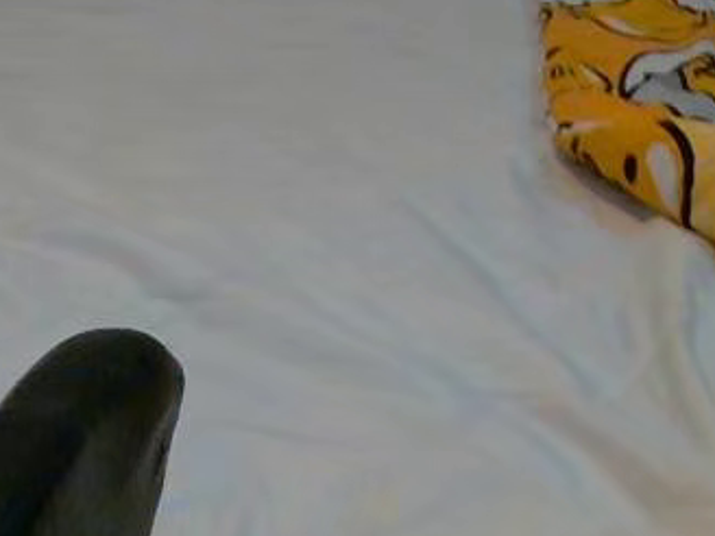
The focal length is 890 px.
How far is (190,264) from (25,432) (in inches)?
14.51

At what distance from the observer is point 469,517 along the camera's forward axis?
299 millimetres

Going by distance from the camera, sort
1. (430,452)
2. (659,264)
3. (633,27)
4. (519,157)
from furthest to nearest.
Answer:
1. (633,27)
2. (519,157)
3. (659,264)
4. (430,452)

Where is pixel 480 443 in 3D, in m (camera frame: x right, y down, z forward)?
(0.046, 0.067, 0.331)

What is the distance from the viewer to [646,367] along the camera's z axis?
37.3cm

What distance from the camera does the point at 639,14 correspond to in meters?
0.85

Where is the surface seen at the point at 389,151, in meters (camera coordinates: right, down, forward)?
(0.020, -0.074, 0.572)

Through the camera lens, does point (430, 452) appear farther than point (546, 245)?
No

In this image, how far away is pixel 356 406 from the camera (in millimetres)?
348

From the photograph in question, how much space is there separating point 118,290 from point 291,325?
0.08m

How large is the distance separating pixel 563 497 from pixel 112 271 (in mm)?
240

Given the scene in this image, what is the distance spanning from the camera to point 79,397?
0.270 feet

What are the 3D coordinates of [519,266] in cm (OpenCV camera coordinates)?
(8.2, 0.0, 44.8)

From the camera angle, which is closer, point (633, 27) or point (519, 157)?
point (519, 157)

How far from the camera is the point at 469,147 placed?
583mm

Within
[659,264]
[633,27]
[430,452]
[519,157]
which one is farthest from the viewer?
[633,27]

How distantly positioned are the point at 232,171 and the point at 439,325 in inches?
7.73

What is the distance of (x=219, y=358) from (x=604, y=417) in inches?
6.26

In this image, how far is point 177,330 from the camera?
391 mm

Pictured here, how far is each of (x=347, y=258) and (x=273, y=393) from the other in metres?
0.11

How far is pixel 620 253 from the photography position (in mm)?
460

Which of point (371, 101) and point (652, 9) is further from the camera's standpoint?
point (652, 9)

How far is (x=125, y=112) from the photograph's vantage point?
0.61m
